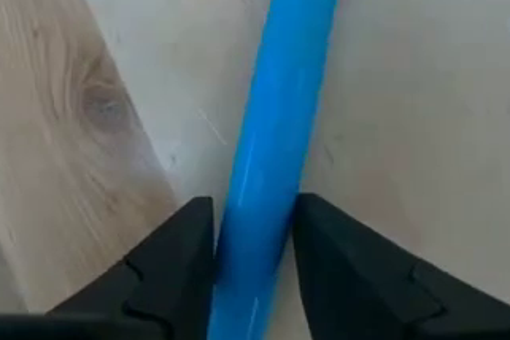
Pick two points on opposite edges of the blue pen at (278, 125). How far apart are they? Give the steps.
Actual size ≈ 1.4 cm
Edge pixels: (243, 118), (310, 132)
Size in pixels = √((310 - 243)² + (132 - 118)²) = 68 px
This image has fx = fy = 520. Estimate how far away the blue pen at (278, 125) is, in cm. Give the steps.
Distance = focal length × actual size / size in pixels = 520 × 1.4 / 68 = 10.7 cm
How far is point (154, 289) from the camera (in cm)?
6.6
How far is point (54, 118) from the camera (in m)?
0.120
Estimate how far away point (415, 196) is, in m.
0.109
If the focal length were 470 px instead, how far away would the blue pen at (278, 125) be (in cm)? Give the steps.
Distance = focal length × actual size / size in pixels = 470 × 1.4 / 68 = 9.7 cm
